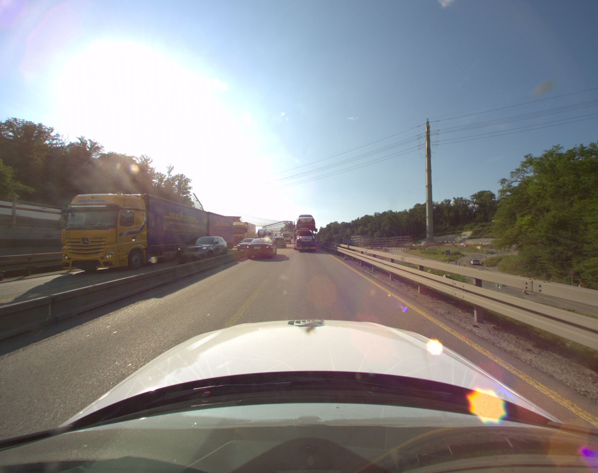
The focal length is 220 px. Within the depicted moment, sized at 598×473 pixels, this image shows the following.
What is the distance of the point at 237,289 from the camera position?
6.65m

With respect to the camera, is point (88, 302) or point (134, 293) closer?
point (88, 302)

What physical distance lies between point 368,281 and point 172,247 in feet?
42.8

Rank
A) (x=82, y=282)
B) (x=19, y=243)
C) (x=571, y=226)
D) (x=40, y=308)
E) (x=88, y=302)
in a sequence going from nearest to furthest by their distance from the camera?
(x=40, y=308) < (x=88, y=302) < (x=82, y=282) < (x=19, y=243) < (x=571, y=226)

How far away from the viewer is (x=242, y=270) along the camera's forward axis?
10.7 m

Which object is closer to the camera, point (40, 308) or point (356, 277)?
point (40, 308)

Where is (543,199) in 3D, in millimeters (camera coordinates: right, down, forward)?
(45732, -6661, 42564)

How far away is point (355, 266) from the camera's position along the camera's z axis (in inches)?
464

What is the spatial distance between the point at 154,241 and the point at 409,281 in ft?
44.0

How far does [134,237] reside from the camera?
11.5 metres

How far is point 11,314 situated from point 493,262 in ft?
257

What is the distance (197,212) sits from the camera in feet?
61.2

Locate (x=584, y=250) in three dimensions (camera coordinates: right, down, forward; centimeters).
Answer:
(3679, 197, 2927)

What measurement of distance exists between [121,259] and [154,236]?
265cm

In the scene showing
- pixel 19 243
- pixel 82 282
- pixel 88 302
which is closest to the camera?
pixel 88 302

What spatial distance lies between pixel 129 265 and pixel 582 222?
166ft

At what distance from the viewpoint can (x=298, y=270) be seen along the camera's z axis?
410 inches

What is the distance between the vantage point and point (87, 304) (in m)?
4.80

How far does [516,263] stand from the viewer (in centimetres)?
4659

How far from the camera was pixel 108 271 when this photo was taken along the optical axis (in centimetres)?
1112

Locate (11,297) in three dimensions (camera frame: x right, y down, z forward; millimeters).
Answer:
(-8142, 1708, 6253)

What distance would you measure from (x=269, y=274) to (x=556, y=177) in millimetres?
54578

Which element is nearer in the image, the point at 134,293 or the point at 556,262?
the point at 134,293
